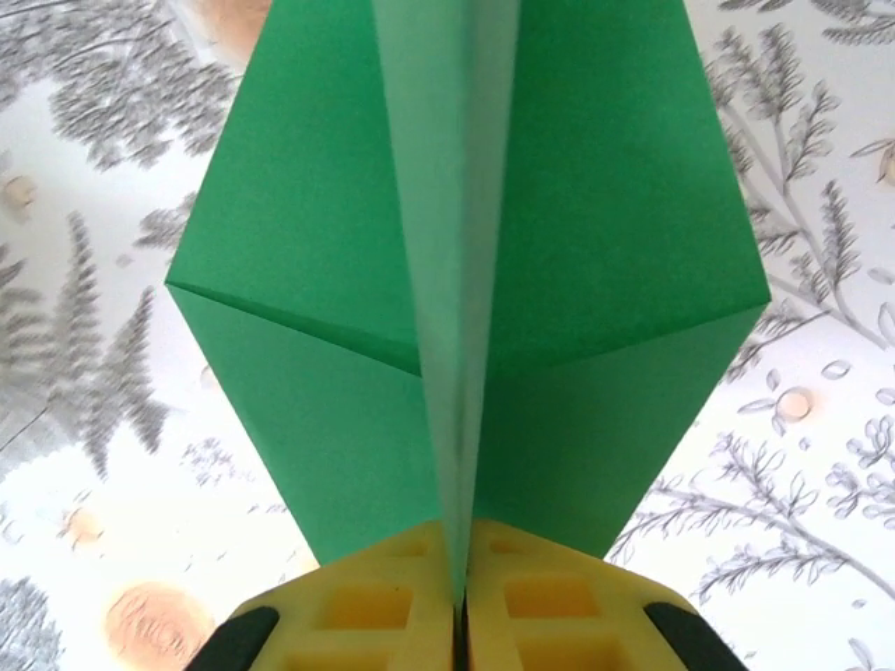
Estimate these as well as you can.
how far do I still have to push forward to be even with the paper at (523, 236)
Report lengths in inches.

0.3 in

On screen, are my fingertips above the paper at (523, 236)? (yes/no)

no

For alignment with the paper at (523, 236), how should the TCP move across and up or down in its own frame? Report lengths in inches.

0.4 in to the right / 2.0 in up

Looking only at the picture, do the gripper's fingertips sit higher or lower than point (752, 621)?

higher

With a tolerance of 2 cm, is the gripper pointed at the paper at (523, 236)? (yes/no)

no

